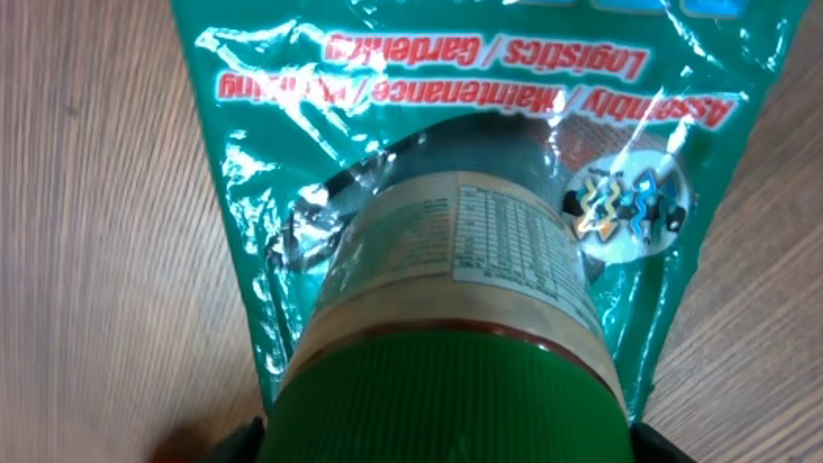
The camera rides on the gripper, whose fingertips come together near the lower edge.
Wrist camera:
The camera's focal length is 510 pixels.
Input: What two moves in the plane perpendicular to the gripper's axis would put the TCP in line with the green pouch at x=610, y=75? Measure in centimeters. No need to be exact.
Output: Right: 4 cm and up: 6 cm.
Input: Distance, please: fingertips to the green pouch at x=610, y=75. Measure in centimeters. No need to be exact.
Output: 9 cm.
